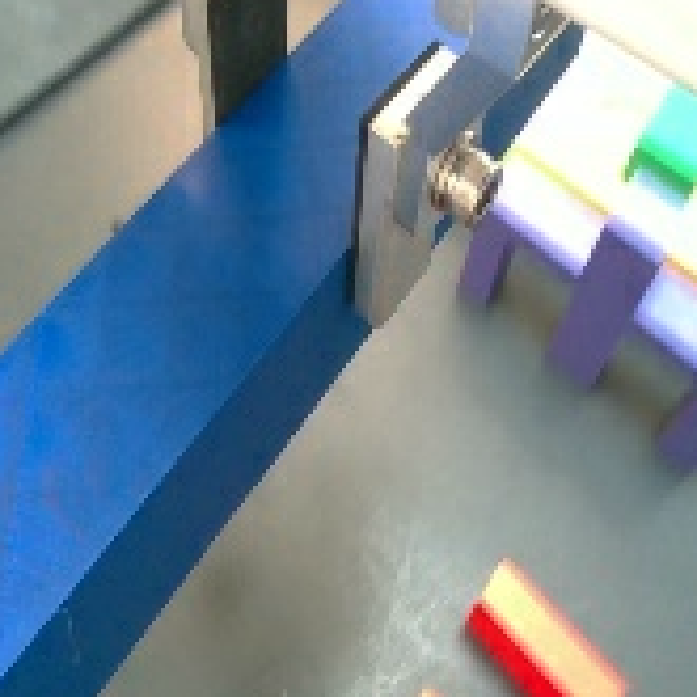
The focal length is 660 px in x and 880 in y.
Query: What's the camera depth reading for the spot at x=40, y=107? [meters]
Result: 0.486 metres.
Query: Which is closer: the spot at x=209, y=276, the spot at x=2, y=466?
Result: The spot at x=2, y=466.
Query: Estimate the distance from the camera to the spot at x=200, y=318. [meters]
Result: 0.120 metres.
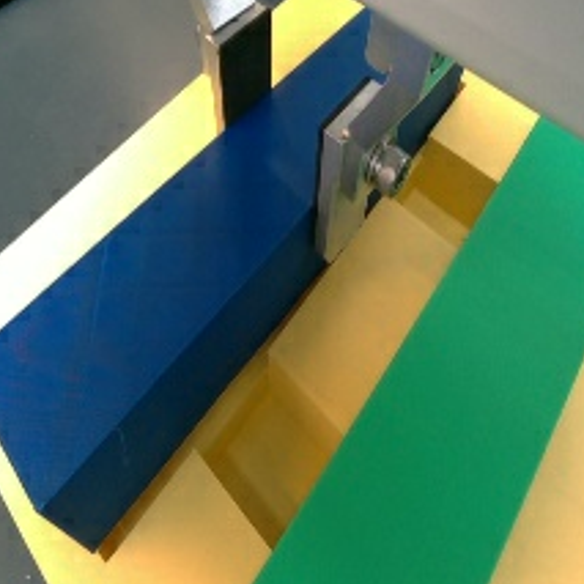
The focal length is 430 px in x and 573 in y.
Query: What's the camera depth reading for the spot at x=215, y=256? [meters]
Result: 0.130 metres.
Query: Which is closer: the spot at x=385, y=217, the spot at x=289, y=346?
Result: The spot at x=289, y=346.
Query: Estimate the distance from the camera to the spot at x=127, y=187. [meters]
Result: 0.170 metres.
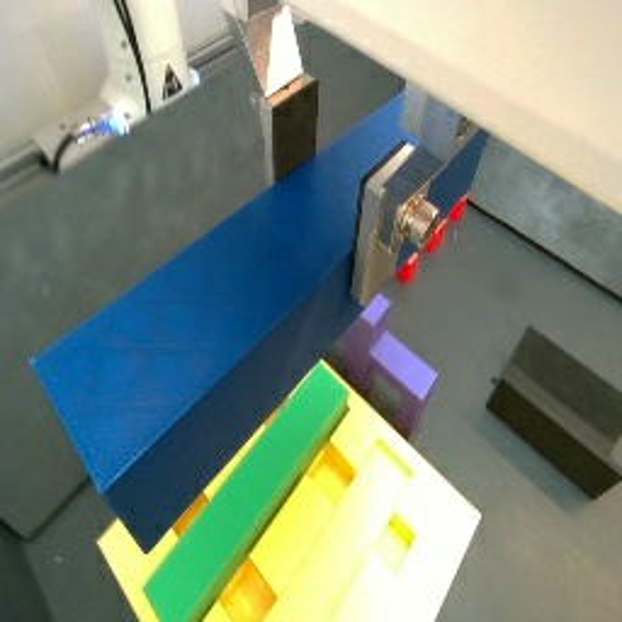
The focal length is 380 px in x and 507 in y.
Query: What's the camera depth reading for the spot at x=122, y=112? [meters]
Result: 0.577 metres.
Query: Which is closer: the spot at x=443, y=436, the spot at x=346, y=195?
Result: The spot at x=346, y=195.
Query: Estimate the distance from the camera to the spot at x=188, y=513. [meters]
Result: 0.342 metres.
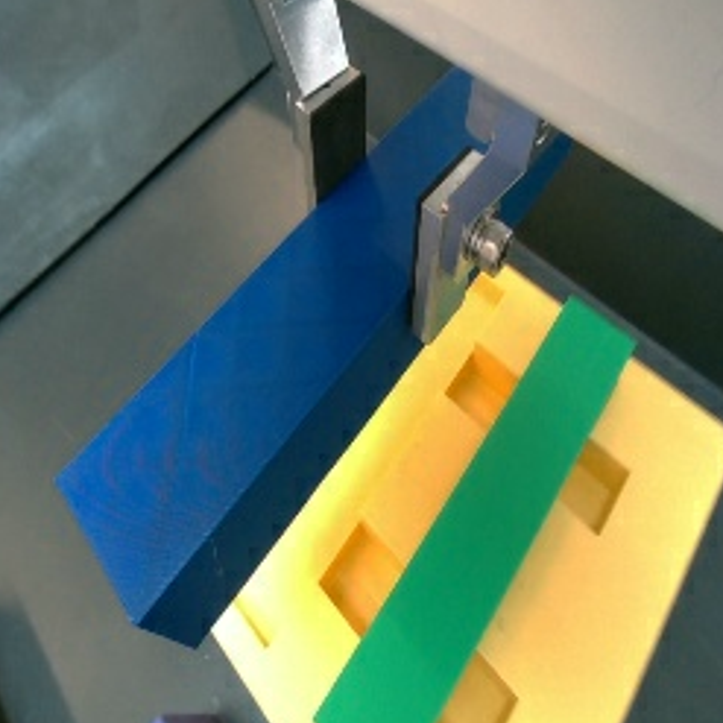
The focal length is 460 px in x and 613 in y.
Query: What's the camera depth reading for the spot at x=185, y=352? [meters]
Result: 0.132 metres.
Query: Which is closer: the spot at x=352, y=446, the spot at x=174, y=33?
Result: The spot at x=352, y=446.
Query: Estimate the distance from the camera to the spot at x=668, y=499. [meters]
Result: 0.226 metres.
